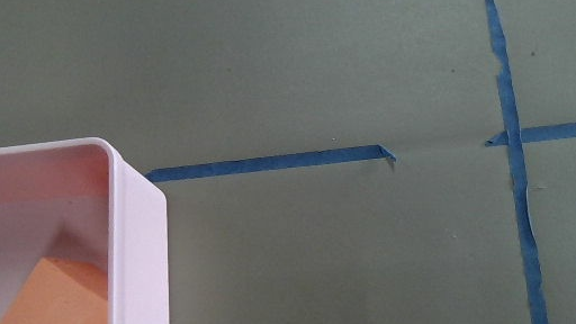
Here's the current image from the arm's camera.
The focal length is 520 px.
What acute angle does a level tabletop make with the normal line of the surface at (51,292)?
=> 90°
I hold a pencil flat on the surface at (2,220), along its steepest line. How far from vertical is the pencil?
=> 89°
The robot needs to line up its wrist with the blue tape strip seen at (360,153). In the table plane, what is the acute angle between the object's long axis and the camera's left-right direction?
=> 4°
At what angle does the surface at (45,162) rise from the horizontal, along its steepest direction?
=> 87°
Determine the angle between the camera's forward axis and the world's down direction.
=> 15°
